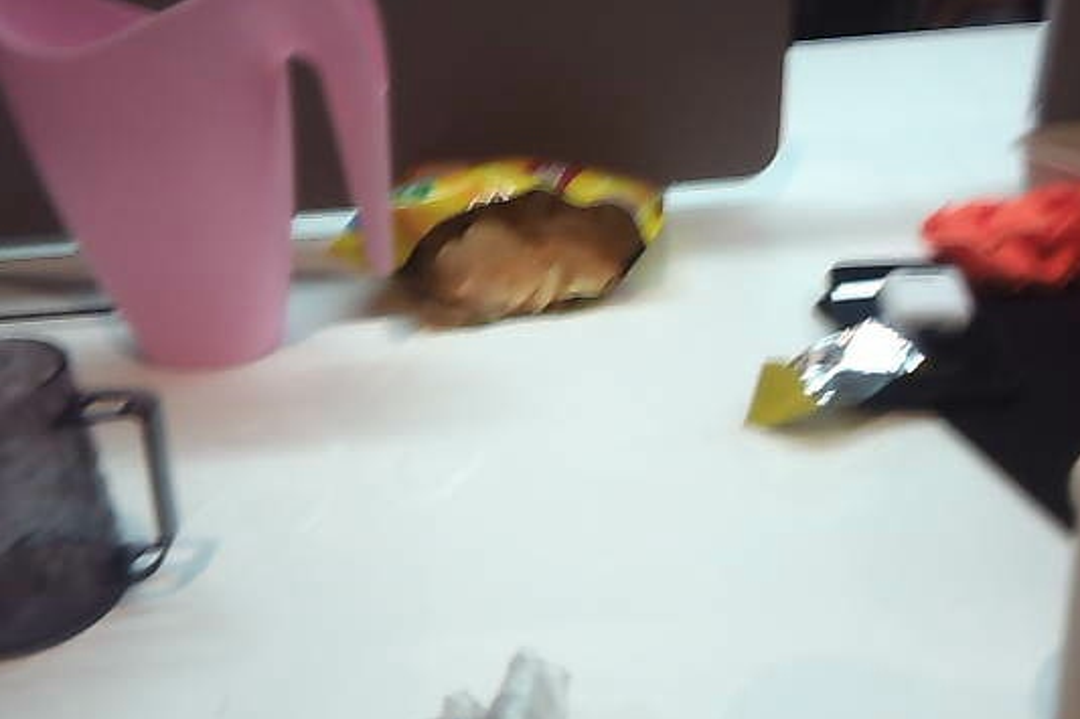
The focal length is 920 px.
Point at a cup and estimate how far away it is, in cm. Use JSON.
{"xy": [13, 497], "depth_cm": 32.3}
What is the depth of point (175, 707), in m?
0.315
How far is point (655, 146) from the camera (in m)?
0.707
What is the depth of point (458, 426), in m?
0.468
